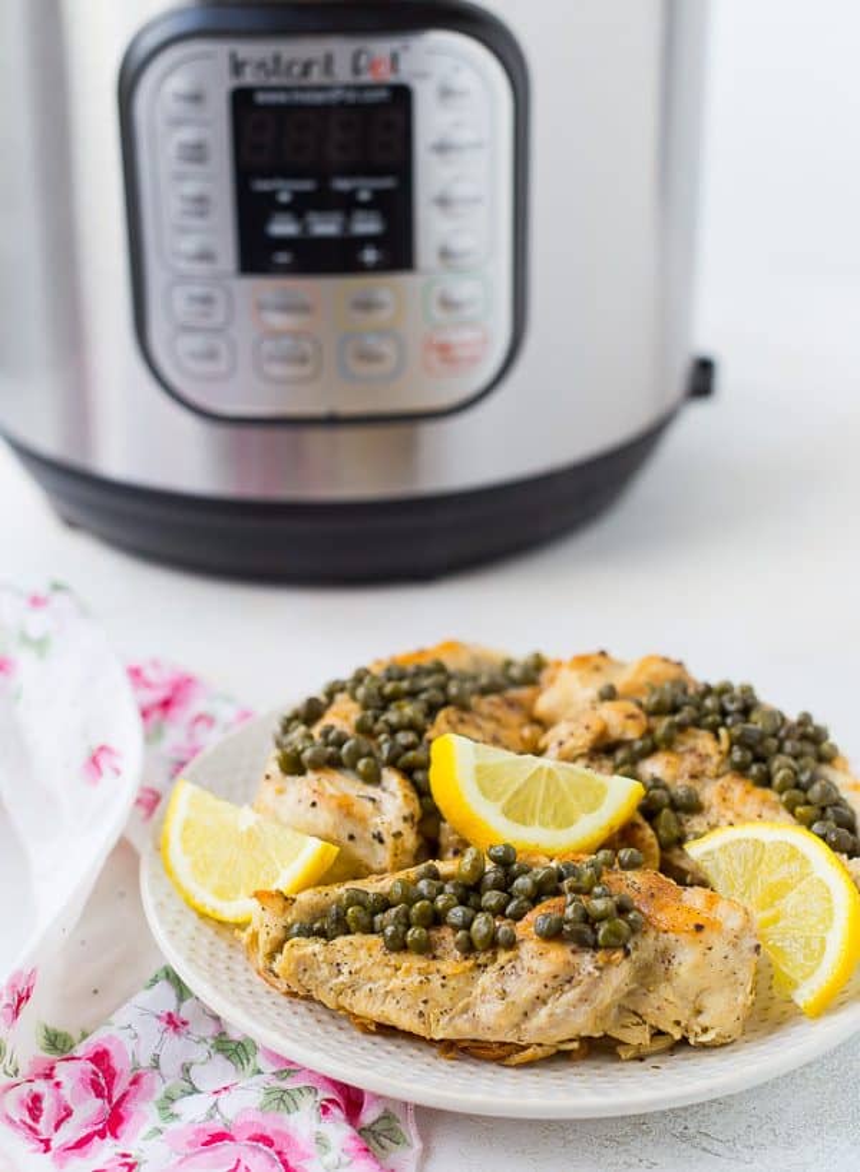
Prompt: What's the actual width across the control panel at (324,221)? Reply in plain English.
Response: Edge to edge, the control panel at (324,221) spans 7.0 inches.

Prompt: How long is the lemon wedge at (525,798) please? Reply in plain English.
Response: The longest side of the lemon wedge at (525,798) is approximately 2.5 inches.

Prompt: I wonder which is bigger, the pile of capers at (488,904) or the browned chicken piece at (529,974). Reply in plain English.
Response: When sizing up the pile of capers at (488,904) and the browned chicken piece at (529,974), the larger one is the browned chicken piece.

